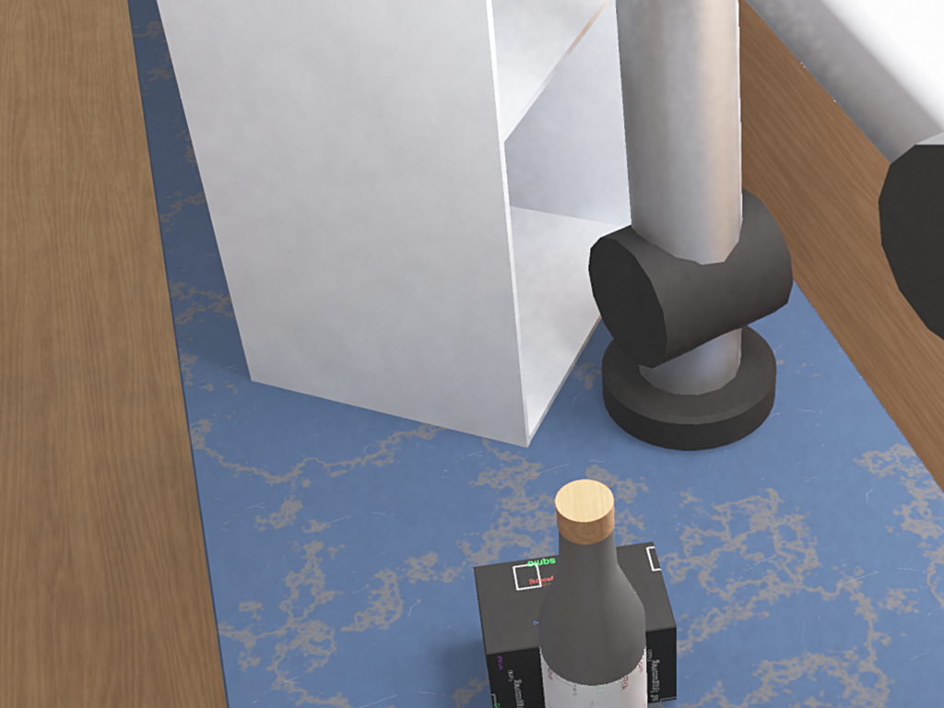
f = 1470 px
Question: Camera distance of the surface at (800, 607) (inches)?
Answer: Looks like 38.8 inches.

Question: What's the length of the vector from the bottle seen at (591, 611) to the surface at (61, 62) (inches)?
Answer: Close to 126.3 inches.

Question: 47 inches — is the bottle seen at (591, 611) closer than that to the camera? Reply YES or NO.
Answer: YES

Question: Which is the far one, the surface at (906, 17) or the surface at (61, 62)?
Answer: I'd go with the surface at (61, 62).

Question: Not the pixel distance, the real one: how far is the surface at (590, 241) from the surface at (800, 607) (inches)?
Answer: approx 17.3 inches

